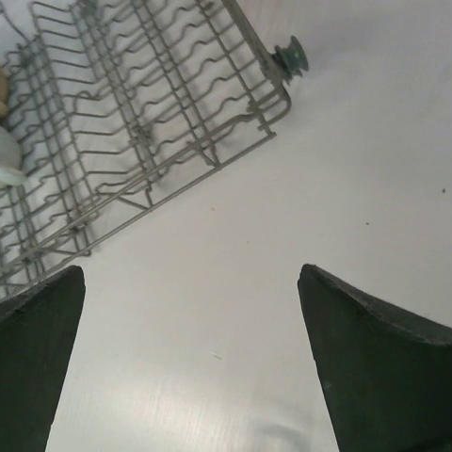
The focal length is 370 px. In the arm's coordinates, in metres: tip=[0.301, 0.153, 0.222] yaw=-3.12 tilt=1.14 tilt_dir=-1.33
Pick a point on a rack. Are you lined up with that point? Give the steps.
Rack: pixel (128, 122)
Going straight down, the gripper lands at: (289, 284)
Error right in the picture ~ -0.182 m
Error up in the picture ~ 0.197 m
Picture right, in the arm's axes = (cos(yaw), sin(yaw)) = (cos(-3.12), sin(-3.12)) = (-1.000, -0.022)
Picture up, in the arm's axes = (-sin(yaw), cos(yaw)) = (0.022, -1.000)
Move = error right * picture right + error up * picture up = -0.182 * (-1.000, -0.022) + 0.197 * (0.022, -1.000) = (0.186, -0.193) m
Target = tip + move = (0.301, 0.153) + (0.186, -0.193) = (0.487, -0.040) m
Length of the move = sqrt(0.186**2 + (-0.193)**2) = 0.268 m
Lined up (within 0.02 m)? 0.268 >= 0.02, so no
